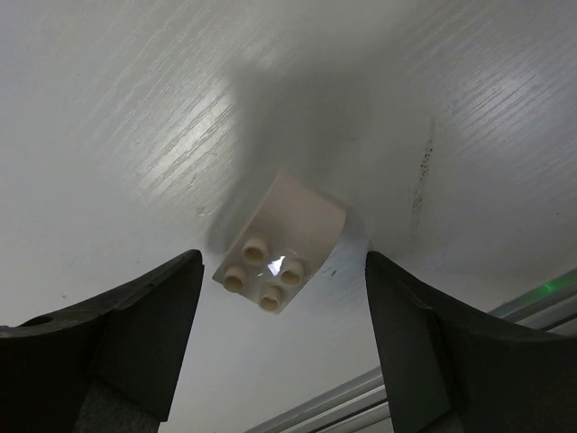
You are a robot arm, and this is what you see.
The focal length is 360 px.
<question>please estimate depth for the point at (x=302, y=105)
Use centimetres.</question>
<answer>12.2 cm</answer>
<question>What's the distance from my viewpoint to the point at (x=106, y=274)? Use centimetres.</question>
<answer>17.1 cm</answer>
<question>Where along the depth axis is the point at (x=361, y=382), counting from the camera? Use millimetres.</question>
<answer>187 mm</answer>
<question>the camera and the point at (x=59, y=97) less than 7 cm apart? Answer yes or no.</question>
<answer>No</answer>
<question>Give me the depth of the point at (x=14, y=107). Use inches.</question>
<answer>5.3 in</answer>
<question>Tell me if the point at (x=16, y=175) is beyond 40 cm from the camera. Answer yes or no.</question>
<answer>No</answer>
